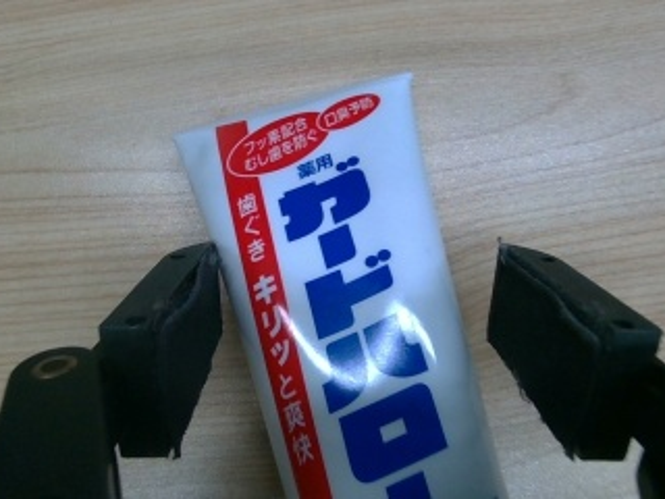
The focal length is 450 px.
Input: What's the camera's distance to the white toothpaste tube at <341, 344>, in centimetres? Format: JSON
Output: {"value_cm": 8.6}
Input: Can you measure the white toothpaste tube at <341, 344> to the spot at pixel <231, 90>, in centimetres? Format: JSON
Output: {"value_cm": 7.8}
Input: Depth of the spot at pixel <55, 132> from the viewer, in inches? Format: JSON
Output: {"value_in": 4.7}
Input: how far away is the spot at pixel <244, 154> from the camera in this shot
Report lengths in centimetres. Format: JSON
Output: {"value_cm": 10.3}
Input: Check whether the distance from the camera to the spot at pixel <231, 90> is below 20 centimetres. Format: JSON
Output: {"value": true}
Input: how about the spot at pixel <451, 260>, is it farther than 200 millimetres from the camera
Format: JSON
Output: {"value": false}
